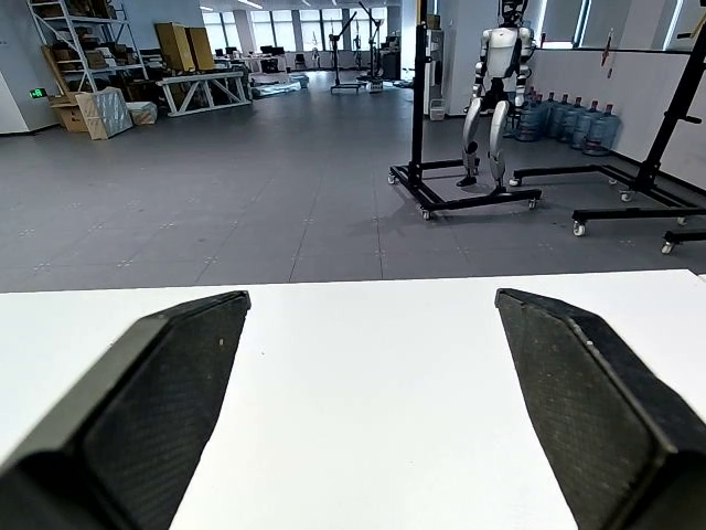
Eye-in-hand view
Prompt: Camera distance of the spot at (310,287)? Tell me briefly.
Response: Estimated at 44.0 cm.

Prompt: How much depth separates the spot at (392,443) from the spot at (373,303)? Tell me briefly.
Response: Estimated 14.2 cm.

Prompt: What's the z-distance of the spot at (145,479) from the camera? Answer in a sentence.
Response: Its depth is about 5.8 cm.

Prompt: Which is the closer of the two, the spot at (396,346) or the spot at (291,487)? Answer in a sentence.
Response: The spot at (291,487) is in front.

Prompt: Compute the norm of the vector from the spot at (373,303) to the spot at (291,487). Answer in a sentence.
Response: It's about 21.6 cm.

